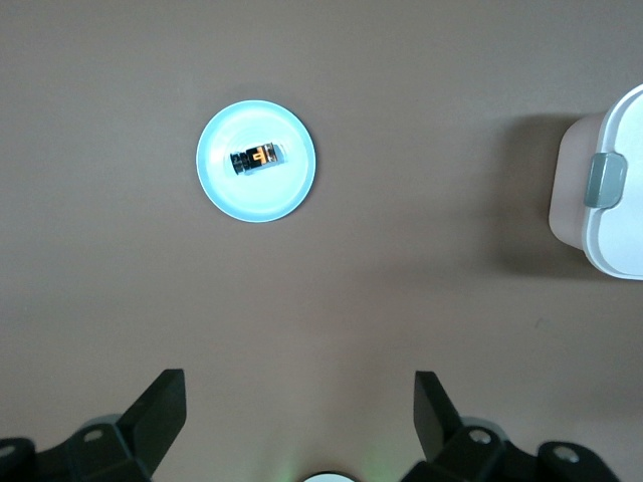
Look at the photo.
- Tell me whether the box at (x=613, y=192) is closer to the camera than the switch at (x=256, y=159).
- yes
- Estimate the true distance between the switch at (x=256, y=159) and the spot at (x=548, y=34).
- 47.0 cm
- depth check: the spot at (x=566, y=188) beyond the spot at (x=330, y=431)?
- no
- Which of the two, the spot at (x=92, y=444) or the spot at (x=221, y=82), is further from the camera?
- the spot at (x=221, y=82)
